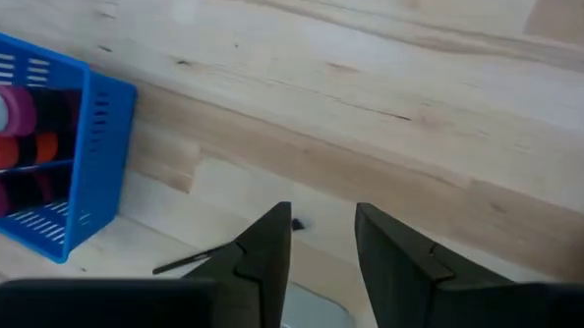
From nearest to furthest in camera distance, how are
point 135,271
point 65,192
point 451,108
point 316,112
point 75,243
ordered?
1. point 451,108
2. point 316,112
3. point 75,243
4. point 65,192
5. point 135,271

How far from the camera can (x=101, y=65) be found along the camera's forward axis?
27.2 cm

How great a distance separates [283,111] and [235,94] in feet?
0.13

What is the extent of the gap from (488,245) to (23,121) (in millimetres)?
313

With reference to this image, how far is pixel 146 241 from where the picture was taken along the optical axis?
0.29 metres

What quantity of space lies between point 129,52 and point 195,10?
0.07 metres

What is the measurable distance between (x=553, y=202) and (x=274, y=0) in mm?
220

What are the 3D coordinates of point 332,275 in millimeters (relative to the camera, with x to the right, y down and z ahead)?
(31, 84, 241)

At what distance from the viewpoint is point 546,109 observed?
18.3cm

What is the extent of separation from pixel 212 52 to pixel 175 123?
0.07m

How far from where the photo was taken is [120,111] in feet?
0.82

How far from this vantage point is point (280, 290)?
3.22 inches

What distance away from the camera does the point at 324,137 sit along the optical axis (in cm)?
22.6

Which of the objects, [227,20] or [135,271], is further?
[135,271]

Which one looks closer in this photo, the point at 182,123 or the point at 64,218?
the point at 182,123

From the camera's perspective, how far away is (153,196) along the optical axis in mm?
279

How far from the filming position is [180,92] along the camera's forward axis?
0.834 ft

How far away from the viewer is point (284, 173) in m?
0.24

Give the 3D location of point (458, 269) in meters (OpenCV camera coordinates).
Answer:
(0.033, 0.021, 0.062)

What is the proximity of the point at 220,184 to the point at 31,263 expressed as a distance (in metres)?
0.25

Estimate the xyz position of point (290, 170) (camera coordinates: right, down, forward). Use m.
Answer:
(-0.001, 0.005, 0.237)

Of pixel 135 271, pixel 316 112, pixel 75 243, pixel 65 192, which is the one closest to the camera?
pixel 316 112
